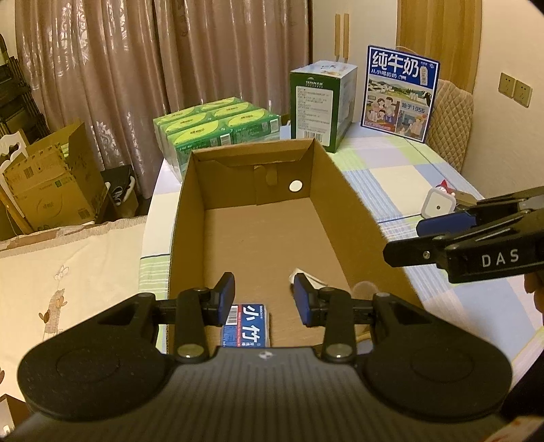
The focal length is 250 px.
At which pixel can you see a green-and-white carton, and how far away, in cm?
(320,102), 56.3 cm

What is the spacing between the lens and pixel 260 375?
5.2cm

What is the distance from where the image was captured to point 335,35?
3.101 feet

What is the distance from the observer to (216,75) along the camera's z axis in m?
1.363

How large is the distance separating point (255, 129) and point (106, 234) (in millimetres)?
698

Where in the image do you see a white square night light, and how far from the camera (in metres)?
[439,202], 0.417 metres

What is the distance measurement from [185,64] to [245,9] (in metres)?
0.477

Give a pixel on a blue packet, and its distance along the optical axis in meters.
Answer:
(247, 323), 0.278 meters

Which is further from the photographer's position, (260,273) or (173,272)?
(260,273)

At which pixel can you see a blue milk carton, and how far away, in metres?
[398,92], 0.636 metres

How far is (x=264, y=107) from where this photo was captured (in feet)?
4.904

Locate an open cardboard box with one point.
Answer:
(190,190)

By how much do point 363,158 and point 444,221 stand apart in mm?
478

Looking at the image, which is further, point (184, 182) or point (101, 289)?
point (101, 289)

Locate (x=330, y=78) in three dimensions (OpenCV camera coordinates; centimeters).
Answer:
(15.0, -31.7, 51.3)

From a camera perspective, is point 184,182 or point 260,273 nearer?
point 184,182

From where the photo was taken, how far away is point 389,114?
2.282 ft

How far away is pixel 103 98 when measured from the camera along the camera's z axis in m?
1.225

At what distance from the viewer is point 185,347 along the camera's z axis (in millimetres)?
60

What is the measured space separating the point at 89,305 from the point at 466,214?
88.0 cm

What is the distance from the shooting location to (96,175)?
103.7cm

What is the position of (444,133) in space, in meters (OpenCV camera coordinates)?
(0.719, -0.331, 0.799)
